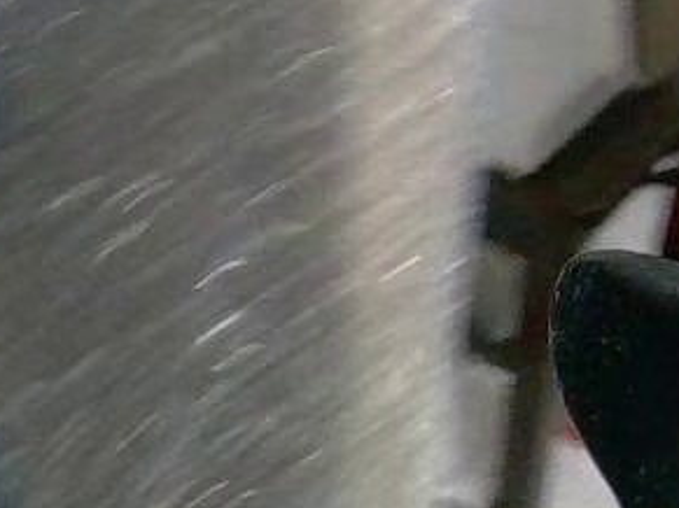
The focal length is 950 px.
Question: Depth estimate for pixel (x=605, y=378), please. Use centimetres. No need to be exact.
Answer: 10 cm

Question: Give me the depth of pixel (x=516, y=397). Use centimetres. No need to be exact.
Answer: 89 cm

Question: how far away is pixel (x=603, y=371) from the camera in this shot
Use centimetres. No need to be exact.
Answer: 10 cm

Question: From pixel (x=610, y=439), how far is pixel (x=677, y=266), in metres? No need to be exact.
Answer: 0.02 m

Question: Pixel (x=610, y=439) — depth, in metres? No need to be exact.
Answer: 0.10 m

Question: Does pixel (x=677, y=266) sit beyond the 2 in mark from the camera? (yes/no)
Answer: Yes

